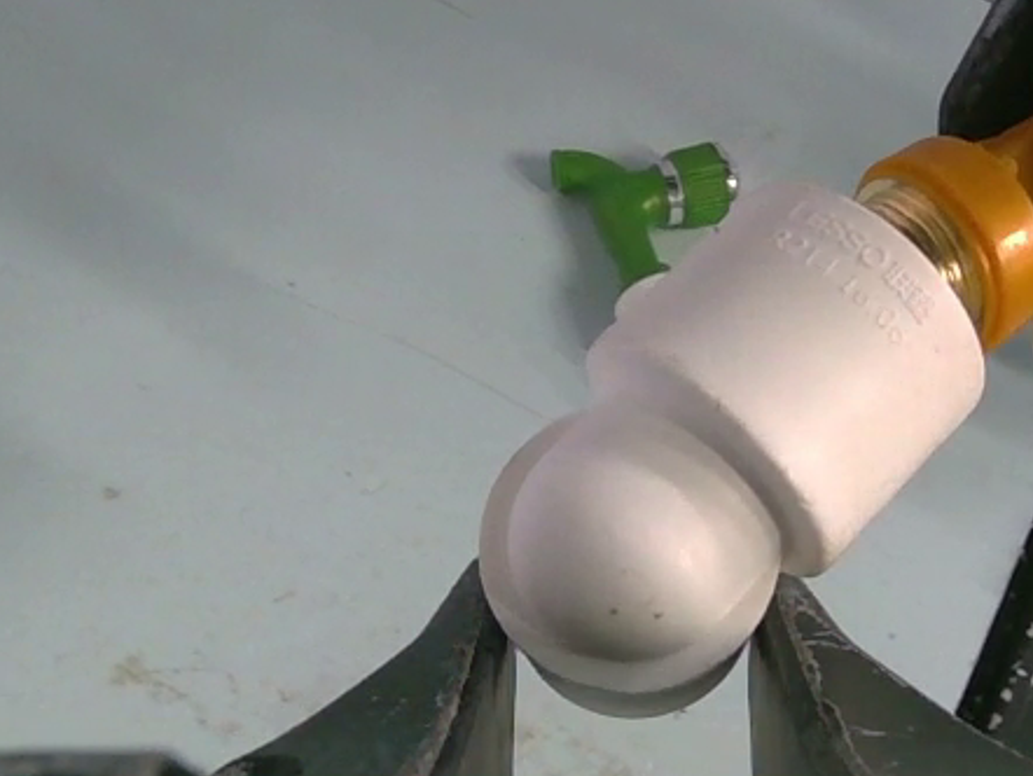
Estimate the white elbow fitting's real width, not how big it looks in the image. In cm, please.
3.4 cm.
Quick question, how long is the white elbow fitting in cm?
6.0 cm.
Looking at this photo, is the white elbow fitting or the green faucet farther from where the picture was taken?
The green faucet.
